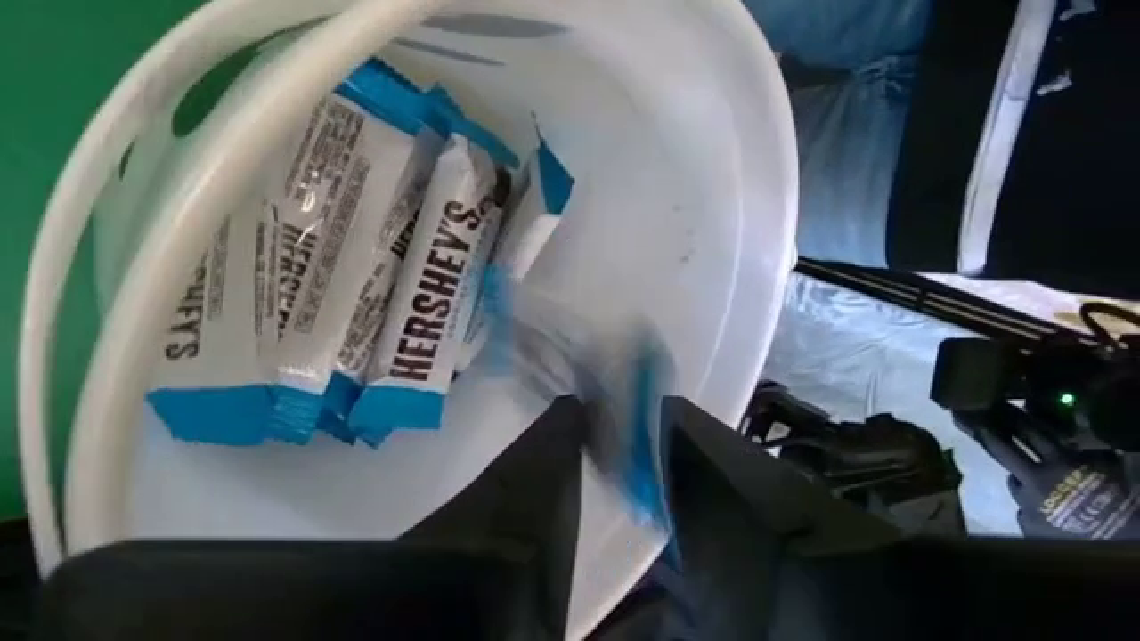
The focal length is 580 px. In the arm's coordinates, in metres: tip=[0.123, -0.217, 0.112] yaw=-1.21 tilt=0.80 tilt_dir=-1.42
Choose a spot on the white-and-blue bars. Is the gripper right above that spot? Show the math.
White-and-blue bars: pixel (385, 267)
Going straight down, the gripper lands at: (418, 305)
Gap right in the picture ≈ -0.005 m
Gap up in the picture ≈ 0.010 m
Picture right, in the arm's axes = (cos(yaw), sin(yaw)) = (cos(-1.21), sin(-1.21)) = (0.353, -0.936)
Picture up, in the arm's axes = (-sin(yaw), cos(yaw)) = (0.936, 0.353)
Move = gap right * picture right + gap up * picture up = -0.005 * (0.353, -0.936) + 0.010 * (0.936, 0.353) = (0.008, 0.008) m
Target = tip + move = (0.123, -0.217) + (0.008, 0.008) = (0.131, -0.209) m
Length of the move = sqrt(0.008^2 + 0.008^2) = 0.011 m
Lined up (within 0.02 m)? 0.011 < 0.02, so yes
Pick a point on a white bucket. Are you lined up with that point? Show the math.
White bucket: pixel (715, 212)
Going straight down, the gripper lands at: (418, 305)
Gap right in the picture ≈ 0.057 m
Gap up in the picture ≈ 0.024 m
Picture right, in the arm's axes = (cos(yaw), sin(yaw)) = (cos(-1.21), sin(-1.21)) = (0.353, -0.936)
Picture up, in the arm's axes = (-sin(yaw), cos(yaw)) = (0.936, 0.353)
Move = gap right * picture right + gap up * picture up = 0.057 * (0.353, -0.936) + 0.024 * (0.936, 0.353) = (0.043, -0.045) m
Target = tip + move = (0.123, -0.217) + (0.043, -0.045) = (0.166, -0.262) m
Length of the move = sqrt(0.043^2 + (-0.045)^2) = 0.062 m
Lined up (within 0.02 m)? 0.062 >= 0.02, so no
